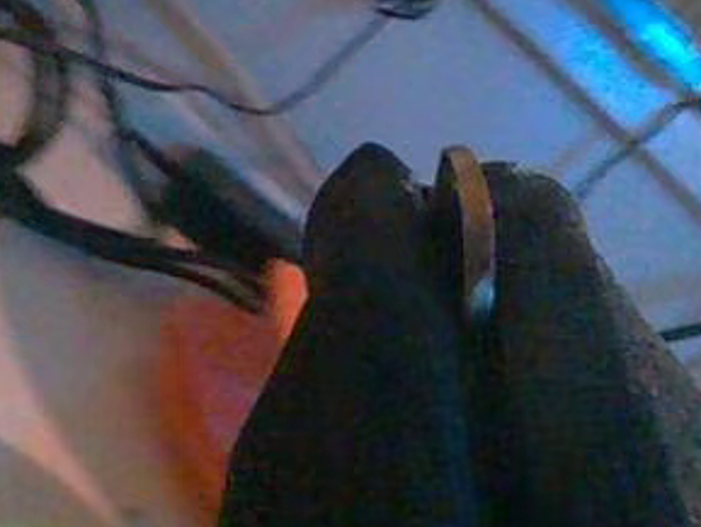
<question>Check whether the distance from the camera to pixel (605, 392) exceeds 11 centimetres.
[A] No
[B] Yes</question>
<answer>[A]</answer>
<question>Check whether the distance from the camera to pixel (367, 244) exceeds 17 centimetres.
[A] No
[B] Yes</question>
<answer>[A]</answer>
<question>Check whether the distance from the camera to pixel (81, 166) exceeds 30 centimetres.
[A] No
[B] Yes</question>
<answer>[B]</answer>
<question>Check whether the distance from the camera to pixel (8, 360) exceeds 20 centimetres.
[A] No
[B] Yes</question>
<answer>[B]</answer>
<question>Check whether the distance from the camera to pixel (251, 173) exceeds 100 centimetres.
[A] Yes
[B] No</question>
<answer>[B]</answer>
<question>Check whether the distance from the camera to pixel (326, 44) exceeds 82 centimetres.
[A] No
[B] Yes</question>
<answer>[A]</answer>
